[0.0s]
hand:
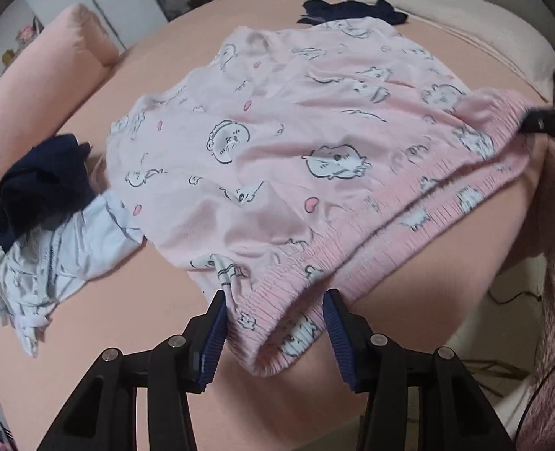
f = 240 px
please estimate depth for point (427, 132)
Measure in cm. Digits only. 14.0
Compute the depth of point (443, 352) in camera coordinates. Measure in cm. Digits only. 6.2
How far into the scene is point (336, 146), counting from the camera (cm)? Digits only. 15.0
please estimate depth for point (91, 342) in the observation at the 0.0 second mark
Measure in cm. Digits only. 15.3
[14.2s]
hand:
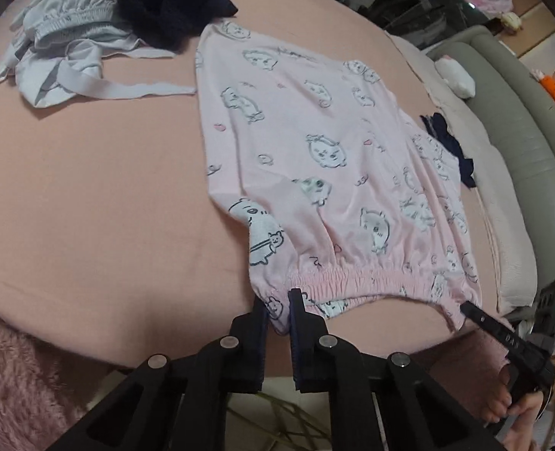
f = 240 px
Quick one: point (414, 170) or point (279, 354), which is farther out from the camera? point (414, 170)
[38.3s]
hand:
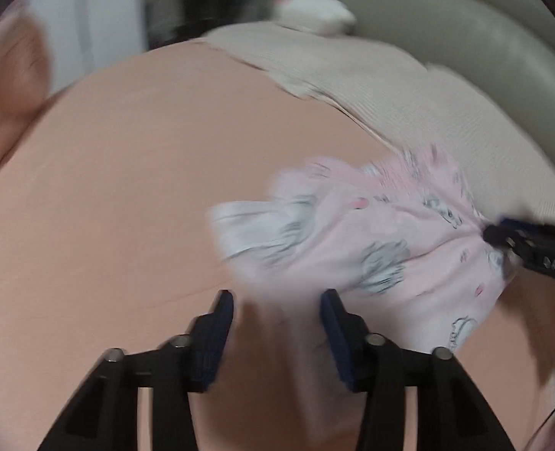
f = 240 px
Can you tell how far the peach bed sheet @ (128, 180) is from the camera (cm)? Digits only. 19.4
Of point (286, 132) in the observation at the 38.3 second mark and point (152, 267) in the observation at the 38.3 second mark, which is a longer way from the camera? point (286, 132) in the observation at the 38.3 second mark
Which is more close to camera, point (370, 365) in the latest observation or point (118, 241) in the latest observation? point (370, 365) in the latest observation
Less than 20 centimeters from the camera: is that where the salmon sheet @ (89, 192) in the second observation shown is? Yep.
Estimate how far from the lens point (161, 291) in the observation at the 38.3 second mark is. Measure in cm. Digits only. 13.8
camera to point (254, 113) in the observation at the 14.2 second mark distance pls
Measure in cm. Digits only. 16.5
